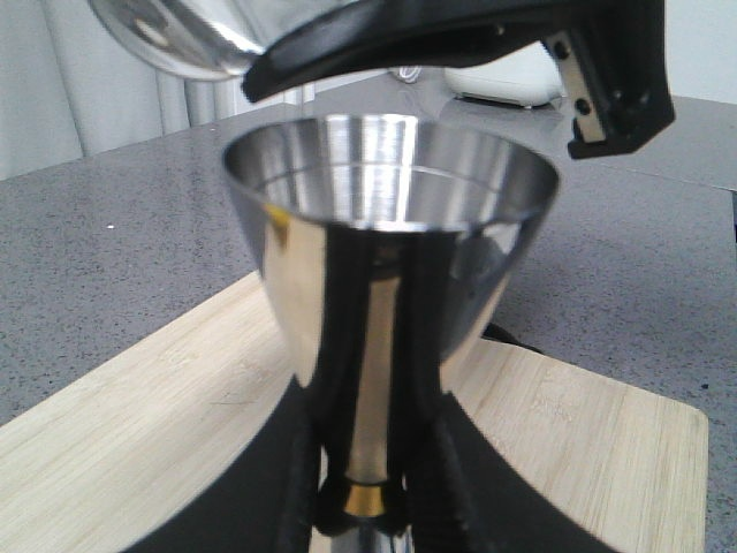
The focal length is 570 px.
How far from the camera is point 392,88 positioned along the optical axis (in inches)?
40.78

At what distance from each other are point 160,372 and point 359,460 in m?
0.231

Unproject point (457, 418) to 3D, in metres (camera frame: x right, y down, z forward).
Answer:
(0.014, 0.025, 0.088)

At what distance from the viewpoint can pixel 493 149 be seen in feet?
0.311

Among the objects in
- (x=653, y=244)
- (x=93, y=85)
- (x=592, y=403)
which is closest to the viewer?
(x=592, y=403)

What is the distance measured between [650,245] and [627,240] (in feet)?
0.063

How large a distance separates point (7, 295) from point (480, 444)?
0.384 meters

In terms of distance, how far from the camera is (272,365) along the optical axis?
0.302 metres

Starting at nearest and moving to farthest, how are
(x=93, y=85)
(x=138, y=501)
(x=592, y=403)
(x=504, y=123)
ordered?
1. (x=138, y=501)
2. (x=592, y=403)
3. (x=93, y=85)
4. (x=504, y=123)

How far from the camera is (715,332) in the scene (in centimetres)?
38.7

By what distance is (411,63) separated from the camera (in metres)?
0.136

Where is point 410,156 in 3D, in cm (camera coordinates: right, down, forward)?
(0.7, -1.7, 10.1)

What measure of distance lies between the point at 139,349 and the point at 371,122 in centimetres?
25.3

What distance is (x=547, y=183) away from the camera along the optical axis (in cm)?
8.3

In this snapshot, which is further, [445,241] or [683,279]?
[683,279]

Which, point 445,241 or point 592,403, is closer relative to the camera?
point 445,241

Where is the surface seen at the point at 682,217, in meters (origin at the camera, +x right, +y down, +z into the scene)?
(0.313, -0.036, 0.573)

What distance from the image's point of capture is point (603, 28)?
0.426 feet

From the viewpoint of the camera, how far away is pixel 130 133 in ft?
2.162

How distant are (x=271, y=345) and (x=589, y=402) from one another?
0.560 ft

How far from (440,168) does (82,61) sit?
609 millimetres

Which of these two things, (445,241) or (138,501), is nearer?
(445,241)

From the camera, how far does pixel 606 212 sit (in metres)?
0.569
